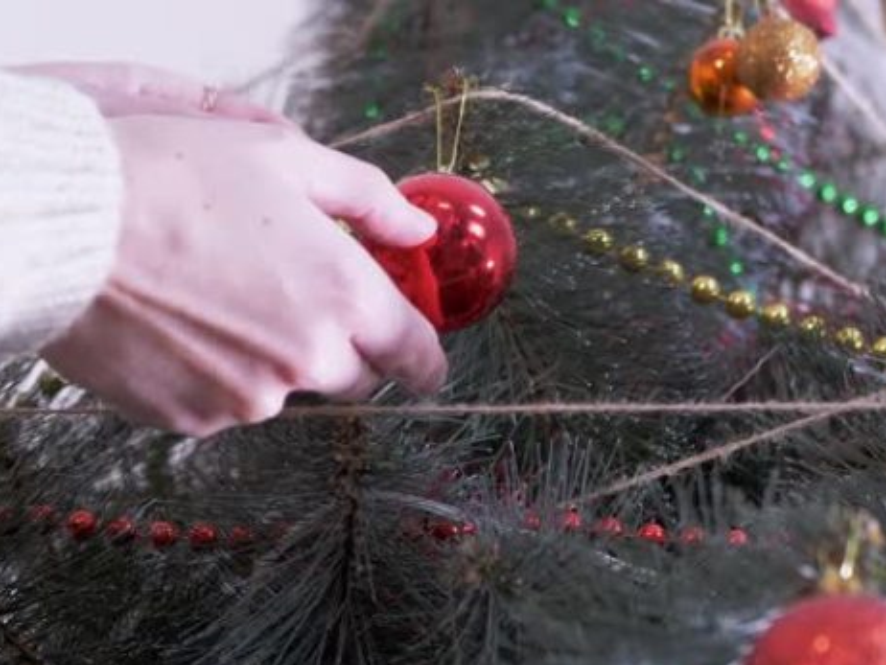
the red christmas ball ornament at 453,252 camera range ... 80cm.
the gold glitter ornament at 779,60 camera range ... 98cm.
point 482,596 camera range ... 74cm.
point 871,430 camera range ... 87cm.
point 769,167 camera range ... 117cm.
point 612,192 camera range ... 104cm.
